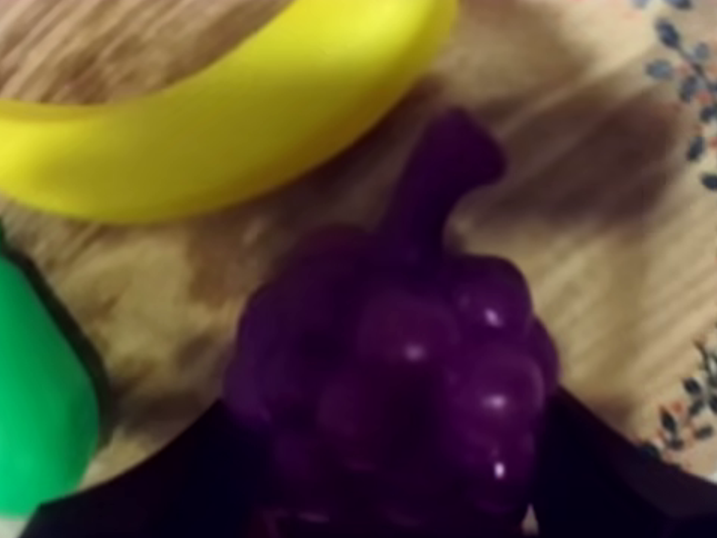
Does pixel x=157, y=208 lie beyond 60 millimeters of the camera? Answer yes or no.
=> Yes
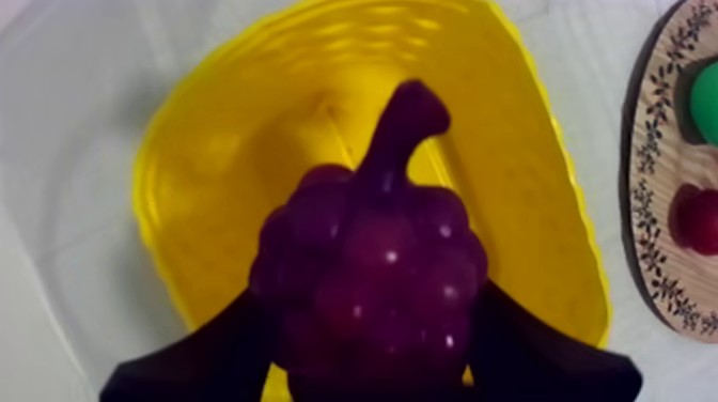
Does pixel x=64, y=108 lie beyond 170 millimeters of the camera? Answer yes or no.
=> Yes
